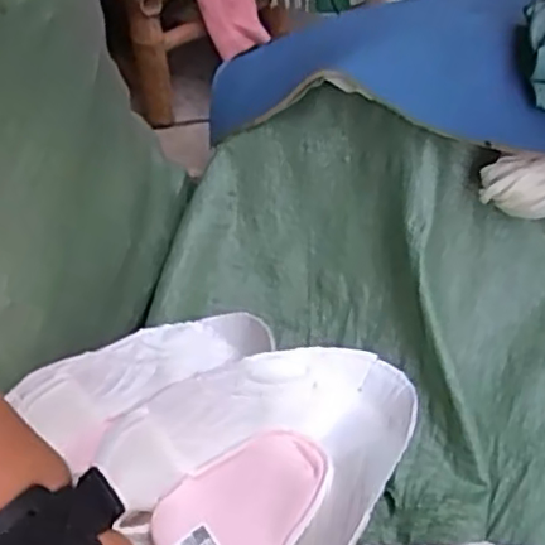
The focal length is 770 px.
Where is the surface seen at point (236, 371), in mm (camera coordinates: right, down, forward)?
(-23, 66, 513)

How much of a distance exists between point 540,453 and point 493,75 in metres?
0.402

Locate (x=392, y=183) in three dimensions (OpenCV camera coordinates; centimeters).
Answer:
(13.1, -9.6, 82.9)

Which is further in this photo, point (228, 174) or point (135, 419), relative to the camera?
point (228, 174)

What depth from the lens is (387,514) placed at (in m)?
0.765

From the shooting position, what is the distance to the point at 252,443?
514 mm

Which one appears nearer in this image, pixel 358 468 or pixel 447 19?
pixel 358 468

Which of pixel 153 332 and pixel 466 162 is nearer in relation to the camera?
pixel 153 332

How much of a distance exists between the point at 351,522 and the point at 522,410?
0.415 metres

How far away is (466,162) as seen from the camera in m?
0.809

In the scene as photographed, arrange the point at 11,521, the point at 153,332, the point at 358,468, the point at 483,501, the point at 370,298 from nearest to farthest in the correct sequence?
1. the point at 11,521
2. the point at 358,468
3. the point at 153,332
4. the point at 483,501
5. the point at 370,298

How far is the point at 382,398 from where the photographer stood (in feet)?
1.701

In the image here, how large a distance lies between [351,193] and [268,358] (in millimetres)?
392

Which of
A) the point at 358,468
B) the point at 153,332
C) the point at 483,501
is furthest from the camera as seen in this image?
the point at 483,501

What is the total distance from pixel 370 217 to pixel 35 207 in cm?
36.8

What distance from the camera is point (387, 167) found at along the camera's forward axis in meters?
0.834

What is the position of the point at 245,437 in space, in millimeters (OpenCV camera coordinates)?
(-18, 112, 520)

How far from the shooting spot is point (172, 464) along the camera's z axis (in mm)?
514

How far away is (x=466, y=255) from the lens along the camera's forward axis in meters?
0.849

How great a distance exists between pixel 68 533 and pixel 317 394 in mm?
281

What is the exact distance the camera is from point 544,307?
0.838 metres

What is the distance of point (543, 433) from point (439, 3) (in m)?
0.555

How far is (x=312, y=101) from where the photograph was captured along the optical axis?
34.48 inches
